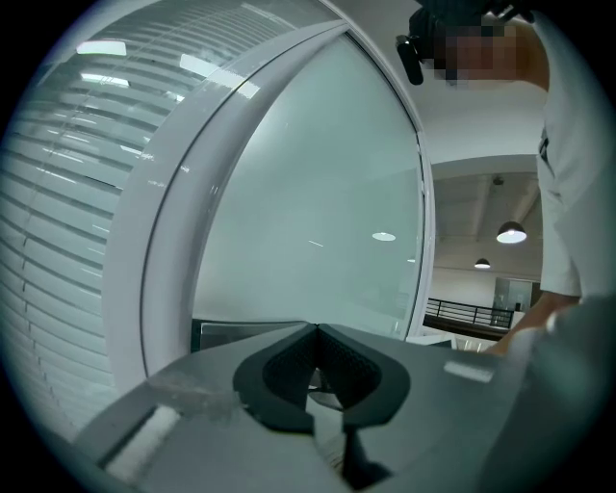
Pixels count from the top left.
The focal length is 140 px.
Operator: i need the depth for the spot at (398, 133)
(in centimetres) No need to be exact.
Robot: 50 cm
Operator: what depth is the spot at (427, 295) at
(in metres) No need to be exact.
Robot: 0.65 m
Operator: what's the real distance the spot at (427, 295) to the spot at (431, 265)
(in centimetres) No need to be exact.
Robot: 17 cm
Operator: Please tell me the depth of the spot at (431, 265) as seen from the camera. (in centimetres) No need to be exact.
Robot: 66 cm
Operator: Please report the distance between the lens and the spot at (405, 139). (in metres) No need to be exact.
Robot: 0.56 m
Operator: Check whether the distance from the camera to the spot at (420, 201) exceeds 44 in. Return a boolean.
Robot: False
